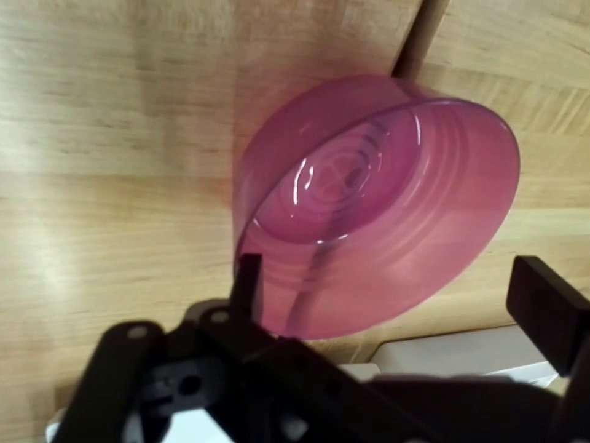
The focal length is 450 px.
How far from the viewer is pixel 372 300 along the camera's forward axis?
225mm

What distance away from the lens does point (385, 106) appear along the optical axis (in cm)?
14.3

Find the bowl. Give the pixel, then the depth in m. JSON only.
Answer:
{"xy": [452, 184], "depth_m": 0.208}

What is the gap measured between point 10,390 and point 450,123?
24.1 centimetres

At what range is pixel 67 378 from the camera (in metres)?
0.232

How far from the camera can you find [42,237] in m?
0.173

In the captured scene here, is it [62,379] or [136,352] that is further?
[62,379]

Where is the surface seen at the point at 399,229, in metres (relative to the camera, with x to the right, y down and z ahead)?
(0.053, 0.004, 0.226)

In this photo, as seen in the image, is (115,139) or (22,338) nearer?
(115,139)

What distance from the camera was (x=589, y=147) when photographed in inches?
10.44

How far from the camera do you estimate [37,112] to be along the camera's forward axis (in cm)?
14.3

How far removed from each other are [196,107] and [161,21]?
0.031m

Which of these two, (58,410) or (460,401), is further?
(58,410)

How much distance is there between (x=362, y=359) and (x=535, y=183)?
0.174 m

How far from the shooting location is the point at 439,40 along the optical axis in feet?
0.591

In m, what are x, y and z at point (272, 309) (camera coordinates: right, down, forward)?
(-0.010, 0.040, 0.203)

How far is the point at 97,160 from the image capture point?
16.1 cm

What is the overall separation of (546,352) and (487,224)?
0.080 meters
